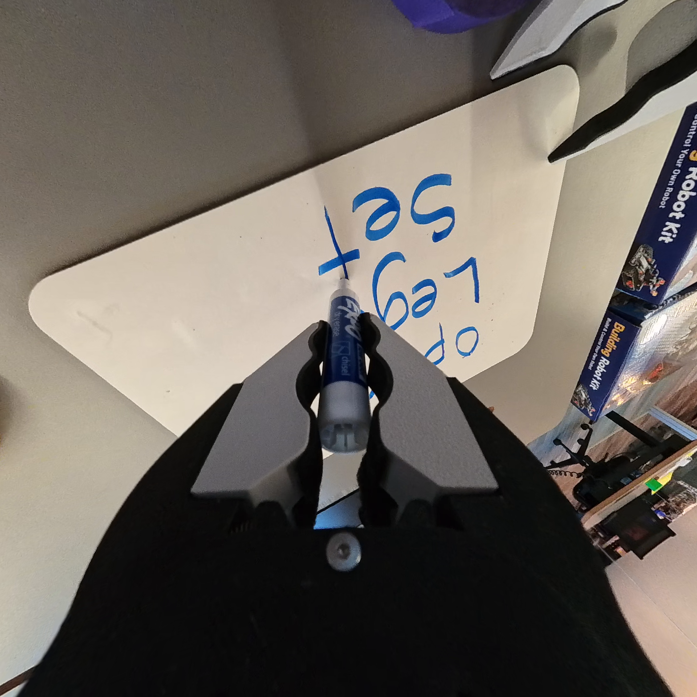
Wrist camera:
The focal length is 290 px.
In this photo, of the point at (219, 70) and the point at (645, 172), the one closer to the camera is the point at (219, 70).
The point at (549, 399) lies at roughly forty-three centimetres from the camera.
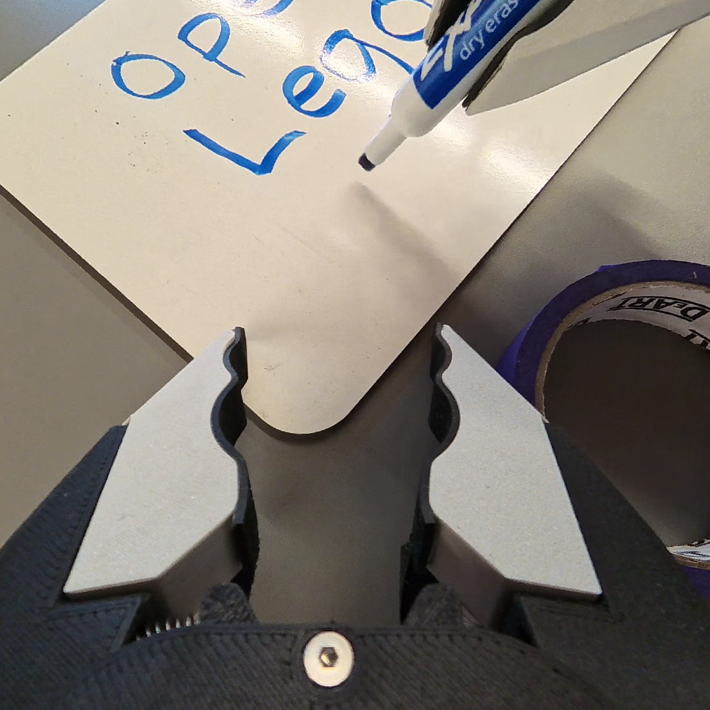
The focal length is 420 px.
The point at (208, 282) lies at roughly sixteen centimetres from the camera.
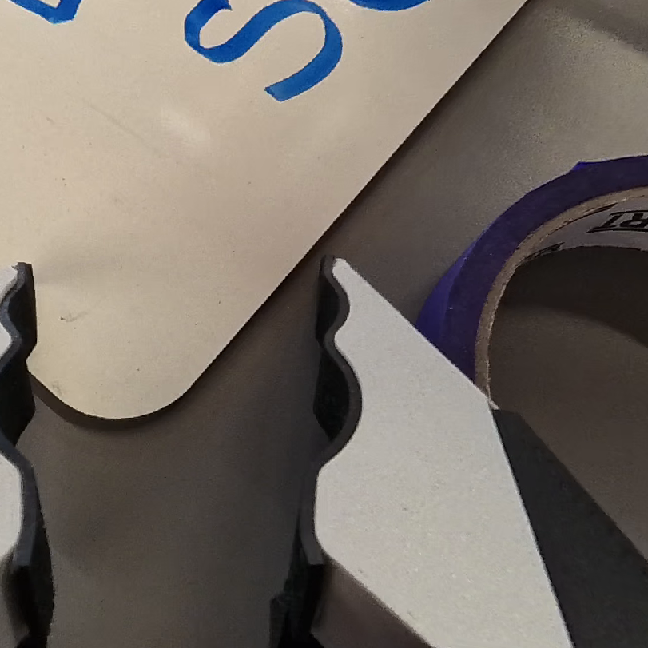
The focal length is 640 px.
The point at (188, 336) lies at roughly fifteen centimetres from the camera.
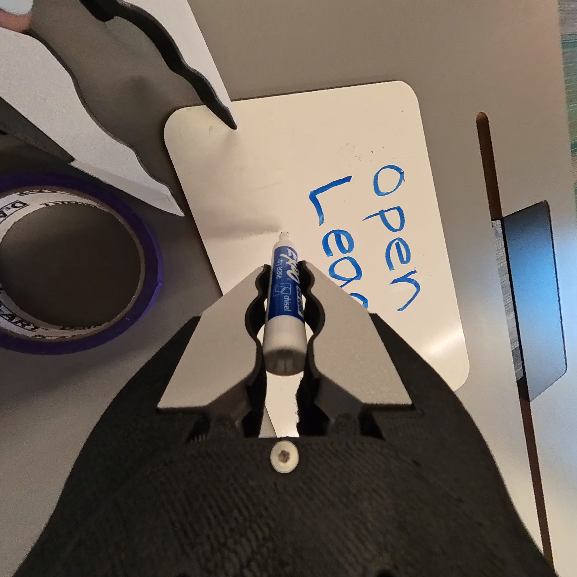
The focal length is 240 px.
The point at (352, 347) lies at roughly eight centimetres from the camera.
